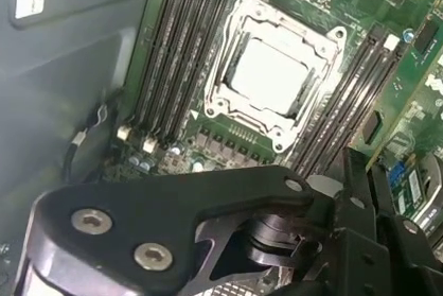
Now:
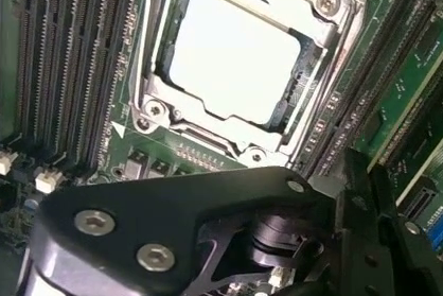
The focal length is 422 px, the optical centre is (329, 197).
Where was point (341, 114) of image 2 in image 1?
[329, 109]
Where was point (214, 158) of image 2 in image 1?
[252, 134]
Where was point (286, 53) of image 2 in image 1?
[298, 74]
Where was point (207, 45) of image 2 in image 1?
[255, 68]
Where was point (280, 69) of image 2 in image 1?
[294, 82]
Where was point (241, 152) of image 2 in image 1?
[269, 130]
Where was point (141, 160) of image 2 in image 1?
[206, 134]
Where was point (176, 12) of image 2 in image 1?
[238, 49]
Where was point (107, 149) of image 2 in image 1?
[185, 126]
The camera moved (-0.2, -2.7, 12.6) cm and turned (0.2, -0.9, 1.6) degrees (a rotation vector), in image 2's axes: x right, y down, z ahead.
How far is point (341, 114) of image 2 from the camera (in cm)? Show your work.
Match in image 1: (329, 109)
Lens distortion: small
With the camera's turn undone = (329, 109) rotated by (-0.2, 0.9, -1.6) degrees = (333, 110)
Shift in x = 333 − 341 = -8 px, too small to triangulate
Depth ≈ 17.4 cm
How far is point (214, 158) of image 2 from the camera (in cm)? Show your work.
Match in image 1: (252, 134)
Lens distortion: small
With the camera's turn undone = (252, 134) rotated by (-0.2, 0.9, -1.6) degrees = (257, 138)
Shift in x = 257 − 214 = 43 px
Pixels from centre = 257 − 329 = -72 px
Depth = (focal length × move right − pixels from centre × move ahead) / shift = (422 × (-0.2) − (-72) × 12.6) / 43 = (-84.4 − (-907.2)) / 43 = 822.8 / 43 = 19.1 cm
